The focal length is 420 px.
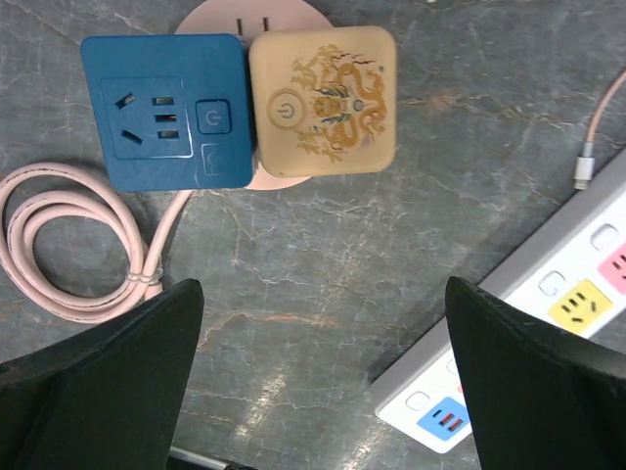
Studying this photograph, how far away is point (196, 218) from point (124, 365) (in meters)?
0.190

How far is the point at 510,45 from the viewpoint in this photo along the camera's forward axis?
9.41 inches

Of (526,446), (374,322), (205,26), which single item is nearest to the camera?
(526,446)

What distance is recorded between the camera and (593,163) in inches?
10.36

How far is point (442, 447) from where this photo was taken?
32.5cm

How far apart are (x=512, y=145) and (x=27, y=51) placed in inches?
11.23

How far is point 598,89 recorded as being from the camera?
25.0 cm

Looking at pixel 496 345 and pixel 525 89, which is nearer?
pixel 496 345

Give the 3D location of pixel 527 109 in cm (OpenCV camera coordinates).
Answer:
(13.2, -7.7, 25.3)

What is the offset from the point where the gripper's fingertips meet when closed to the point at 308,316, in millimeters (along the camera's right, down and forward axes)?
(-6, 40, 159)

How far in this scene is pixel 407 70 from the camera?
243 mm

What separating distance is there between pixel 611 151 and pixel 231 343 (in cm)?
29.2

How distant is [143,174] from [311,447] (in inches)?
11.40

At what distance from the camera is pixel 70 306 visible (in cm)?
28.5

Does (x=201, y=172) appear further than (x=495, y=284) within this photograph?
No

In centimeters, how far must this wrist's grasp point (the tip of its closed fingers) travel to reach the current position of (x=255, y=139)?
7.5

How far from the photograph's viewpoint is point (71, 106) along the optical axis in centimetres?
24.5

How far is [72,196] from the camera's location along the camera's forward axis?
251 mm

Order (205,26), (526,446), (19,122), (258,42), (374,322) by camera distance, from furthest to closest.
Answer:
1. (374,322)
2. (19,122)
3. (205,26)
4. (258,42)
5. (526,446)

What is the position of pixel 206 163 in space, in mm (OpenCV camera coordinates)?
(-43, -29, 172)

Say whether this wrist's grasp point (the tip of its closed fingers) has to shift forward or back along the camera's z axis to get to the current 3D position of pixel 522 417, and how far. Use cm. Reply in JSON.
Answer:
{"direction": "back", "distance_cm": 5.8}

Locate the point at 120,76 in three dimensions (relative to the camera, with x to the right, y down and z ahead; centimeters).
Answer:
(-7.1, -5.9, 15.9)

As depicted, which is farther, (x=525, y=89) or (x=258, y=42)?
(x=525, y=89)

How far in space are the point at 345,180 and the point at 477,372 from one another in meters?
0.170

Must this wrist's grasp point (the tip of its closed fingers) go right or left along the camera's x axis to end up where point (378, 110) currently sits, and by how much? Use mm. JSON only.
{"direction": "right", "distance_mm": 22}

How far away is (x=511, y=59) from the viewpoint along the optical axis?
0.242 meters

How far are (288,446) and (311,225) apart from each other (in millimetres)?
205
